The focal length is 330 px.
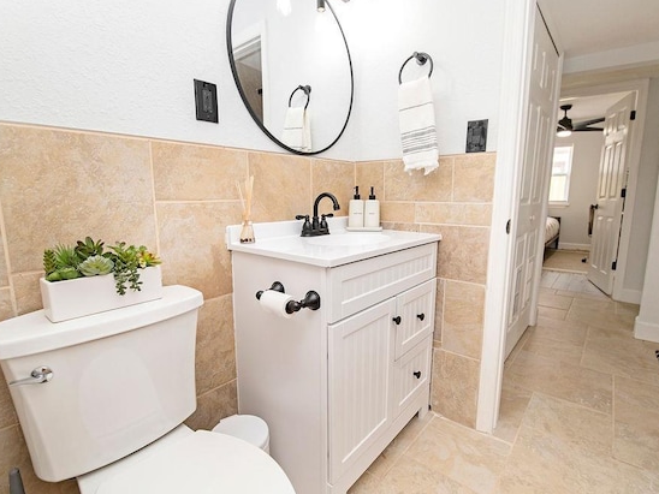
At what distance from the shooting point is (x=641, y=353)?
2.27 m

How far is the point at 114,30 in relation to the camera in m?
0.93

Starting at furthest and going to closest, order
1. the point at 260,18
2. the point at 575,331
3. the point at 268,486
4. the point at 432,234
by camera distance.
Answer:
1. the point at 575,331
2. the point at 432,234
3. the point at 260,18
4. the point at 268,486

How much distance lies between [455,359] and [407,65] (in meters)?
1.41

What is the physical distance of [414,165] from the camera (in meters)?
1.48

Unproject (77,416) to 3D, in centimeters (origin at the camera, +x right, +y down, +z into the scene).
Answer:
(-58, 39, 76)

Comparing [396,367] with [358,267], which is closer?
[358,267]

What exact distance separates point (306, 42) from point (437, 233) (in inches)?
41.2

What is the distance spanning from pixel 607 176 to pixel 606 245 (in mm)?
776

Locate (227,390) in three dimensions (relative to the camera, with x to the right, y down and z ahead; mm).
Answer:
(-396, 558, 1280)

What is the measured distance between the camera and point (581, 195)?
6.04 m

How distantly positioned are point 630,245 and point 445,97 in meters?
2.95

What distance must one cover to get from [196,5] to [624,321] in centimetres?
369

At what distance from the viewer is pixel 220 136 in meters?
1.18

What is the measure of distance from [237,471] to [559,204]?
732cm

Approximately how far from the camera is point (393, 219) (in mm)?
1689

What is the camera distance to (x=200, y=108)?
3.67ft

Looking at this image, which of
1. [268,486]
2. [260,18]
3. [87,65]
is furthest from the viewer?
[260,18]

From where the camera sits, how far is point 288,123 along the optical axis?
1413 mm

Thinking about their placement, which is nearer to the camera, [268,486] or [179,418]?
[268,486]

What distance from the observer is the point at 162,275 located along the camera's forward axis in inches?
42.0

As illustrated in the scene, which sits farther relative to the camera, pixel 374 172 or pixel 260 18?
pixel 374 172

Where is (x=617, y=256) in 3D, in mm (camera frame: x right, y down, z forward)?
(2864, 97, 3261)
